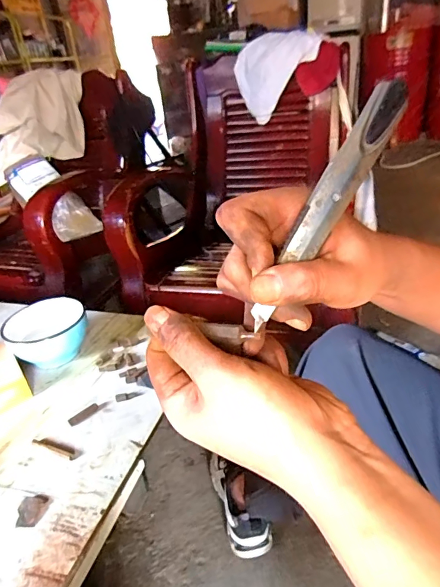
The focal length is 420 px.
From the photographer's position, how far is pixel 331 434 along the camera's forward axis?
197 millimetres

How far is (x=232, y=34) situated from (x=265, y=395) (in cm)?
184.2

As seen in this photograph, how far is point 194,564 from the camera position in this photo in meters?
0.85

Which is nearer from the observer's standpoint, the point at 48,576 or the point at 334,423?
the point at 334,423

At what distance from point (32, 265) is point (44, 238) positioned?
9.76 inches

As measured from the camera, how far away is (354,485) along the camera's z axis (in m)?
0.18

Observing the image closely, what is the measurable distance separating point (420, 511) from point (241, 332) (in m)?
0.12

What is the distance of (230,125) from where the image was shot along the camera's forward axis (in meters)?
1.60

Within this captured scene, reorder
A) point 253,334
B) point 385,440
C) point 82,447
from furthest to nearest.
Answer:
point 82,447
point 385,440
point 253,334

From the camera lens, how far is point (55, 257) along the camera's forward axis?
132.6cm

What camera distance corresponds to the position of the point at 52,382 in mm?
695

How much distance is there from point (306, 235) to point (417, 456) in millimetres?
487

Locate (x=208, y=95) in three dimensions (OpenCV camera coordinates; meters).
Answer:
(-0.043, -0.737, 1.569)

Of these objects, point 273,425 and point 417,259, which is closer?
point 273,425

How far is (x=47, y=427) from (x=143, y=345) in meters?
0.21

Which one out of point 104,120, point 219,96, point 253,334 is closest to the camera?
point 253,334

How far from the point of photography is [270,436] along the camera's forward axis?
0.19 metres

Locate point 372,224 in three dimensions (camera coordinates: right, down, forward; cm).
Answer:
(55.6, -25.1, 153.2)

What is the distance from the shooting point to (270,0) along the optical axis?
177.1 centimetres

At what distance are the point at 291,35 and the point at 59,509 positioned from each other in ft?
4.98

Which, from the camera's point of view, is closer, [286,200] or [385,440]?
[286,200]

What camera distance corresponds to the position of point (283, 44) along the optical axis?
56.41 inches

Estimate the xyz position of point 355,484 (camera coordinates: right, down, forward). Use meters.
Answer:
(0.059, 0.083, 0.183)
